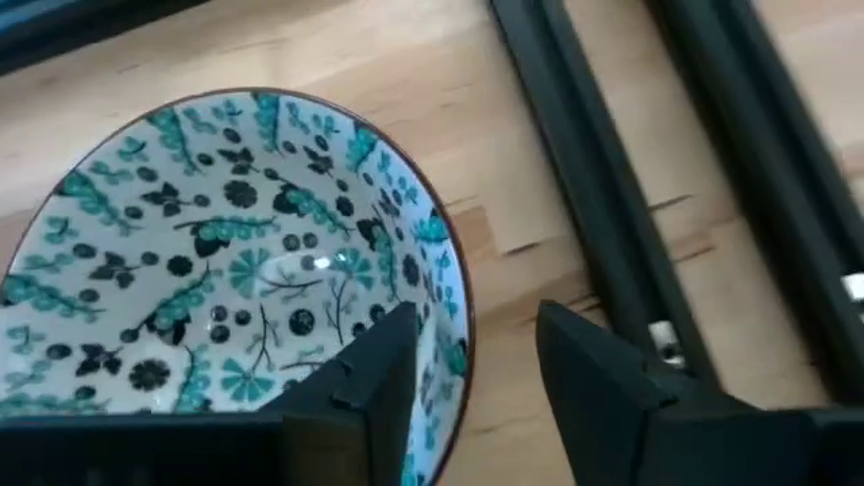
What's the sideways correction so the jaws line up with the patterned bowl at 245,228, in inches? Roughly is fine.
left by 3 in
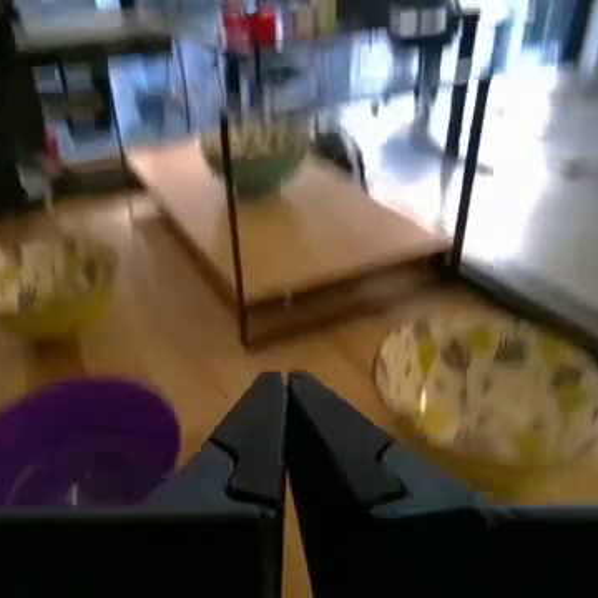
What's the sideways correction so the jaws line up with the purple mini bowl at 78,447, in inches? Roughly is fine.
left by 4 in
